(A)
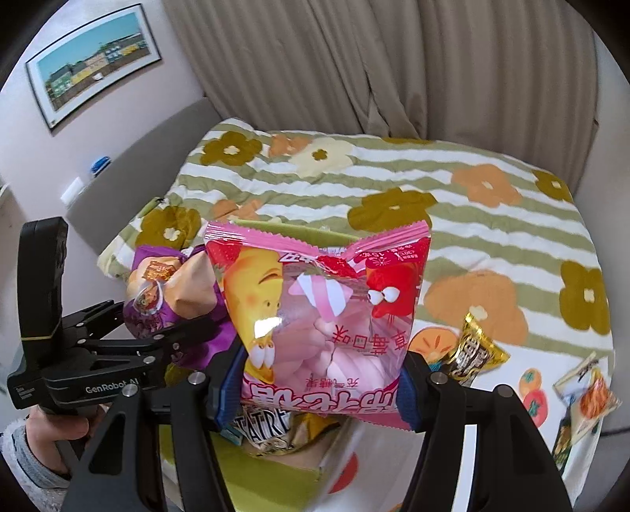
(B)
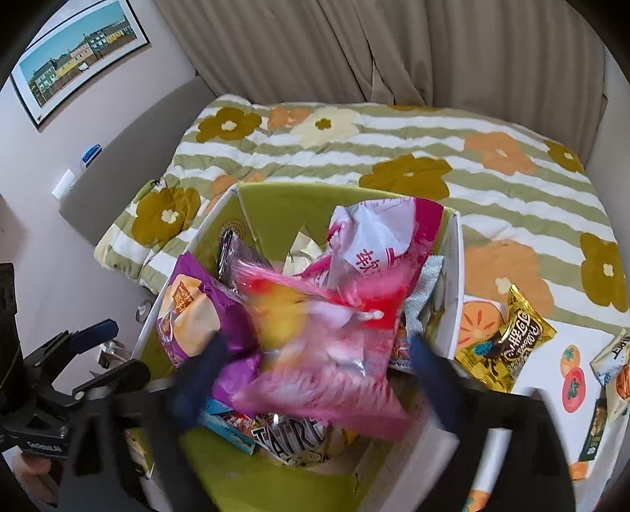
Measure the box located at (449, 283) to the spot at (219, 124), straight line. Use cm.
114.4 centimeters
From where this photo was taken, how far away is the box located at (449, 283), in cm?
17.3 centimeters
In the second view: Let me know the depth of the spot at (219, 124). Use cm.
91.4 centimeters
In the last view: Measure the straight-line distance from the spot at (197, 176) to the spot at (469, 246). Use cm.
93.9 centimeters
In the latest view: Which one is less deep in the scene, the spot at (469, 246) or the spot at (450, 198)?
the spot at (469, 246)
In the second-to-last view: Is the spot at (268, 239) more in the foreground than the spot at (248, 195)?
yes
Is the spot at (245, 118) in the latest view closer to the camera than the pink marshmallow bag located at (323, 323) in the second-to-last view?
no
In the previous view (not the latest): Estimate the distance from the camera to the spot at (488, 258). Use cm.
53.6 centimeters
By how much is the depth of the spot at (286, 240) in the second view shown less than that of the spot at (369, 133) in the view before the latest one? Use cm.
77.9 centimeters
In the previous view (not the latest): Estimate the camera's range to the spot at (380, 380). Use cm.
8.0 centimeters
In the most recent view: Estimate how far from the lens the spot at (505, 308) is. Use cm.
22.7 centimeters
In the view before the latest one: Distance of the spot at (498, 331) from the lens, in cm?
42.9 centimeters
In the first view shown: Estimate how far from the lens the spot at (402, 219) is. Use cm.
68.0 centimeters
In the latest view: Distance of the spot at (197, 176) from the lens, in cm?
80.9 centimeters
